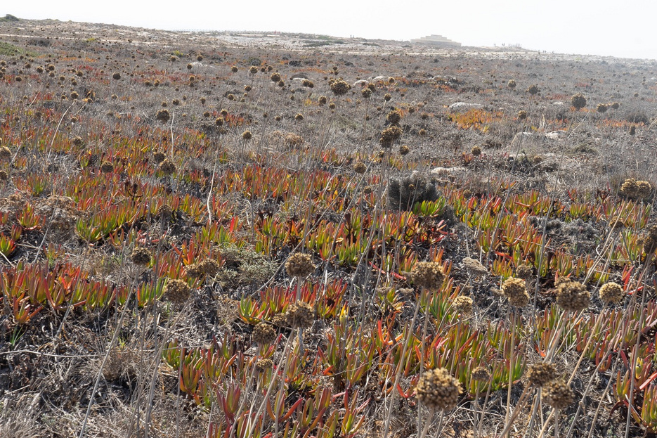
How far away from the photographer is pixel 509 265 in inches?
233

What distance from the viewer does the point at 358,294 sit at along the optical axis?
535 centimetres

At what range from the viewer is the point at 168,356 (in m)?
3.77

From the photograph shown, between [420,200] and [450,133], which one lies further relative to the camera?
[450,133]

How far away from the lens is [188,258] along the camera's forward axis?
5147 millimetres

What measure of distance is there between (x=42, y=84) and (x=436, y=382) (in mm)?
18678

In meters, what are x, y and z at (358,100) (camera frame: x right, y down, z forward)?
(1.02, -3.96, 20.42)

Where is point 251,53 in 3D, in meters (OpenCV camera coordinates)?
(-5.16, -10.87, 40.42)

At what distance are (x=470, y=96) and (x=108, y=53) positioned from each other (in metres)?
19.3

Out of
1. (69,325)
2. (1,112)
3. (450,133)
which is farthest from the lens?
(450,133)

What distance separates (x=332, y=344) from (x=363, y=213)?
11.7 ft

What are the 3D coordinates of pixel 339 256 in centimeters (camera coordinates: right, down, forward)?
(11, 39, 582)

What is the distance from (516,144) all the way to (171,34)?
171 feet

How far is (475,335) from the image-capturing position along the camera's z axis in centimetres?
417

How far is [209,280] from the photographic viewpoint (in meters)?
5.12

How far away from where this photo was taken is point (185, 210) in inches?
270

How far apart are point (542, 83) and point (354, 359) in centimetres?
3118

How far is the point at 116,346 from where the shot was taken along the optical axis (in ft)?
12.8

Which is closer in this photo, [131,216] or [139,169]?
[131,216]

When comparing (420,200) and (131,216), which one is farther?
(420,200)

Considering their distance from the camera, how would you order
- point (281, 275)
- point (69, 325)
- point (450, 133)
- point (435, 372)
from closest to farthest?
point (435, 372) < point (69, 325) < point (281, 275) < point (450, 133)

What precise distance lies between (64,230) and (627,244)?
231 inches

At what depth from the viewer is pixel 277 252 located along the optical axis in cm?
603
